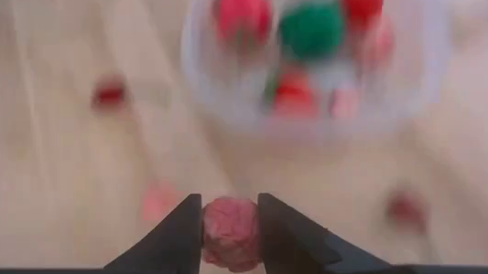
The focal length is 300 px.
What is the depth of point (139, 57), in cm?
27.2
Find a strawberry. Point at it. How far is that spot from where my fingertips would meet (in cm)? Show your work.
Where the fingertips would meet: at (231, 203), depth ≈ 10.9 cm
Strawberry: at (244, 14), depth ≈ 21.6 cm
Ahead = object depth - fingertip depth = 21.6 - 10.9 = 10.7 cm
Right of the fingertips ≈ 2.0 cm
Down from the fingertips ≈ -12.0 cm
Distance = √(ahead² + right² + down²) = √(10.7² + 2.0² + (-12.0)²) = 16.2 cm
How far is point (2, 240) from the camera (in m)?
0.23
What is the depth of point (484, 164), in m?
0.19
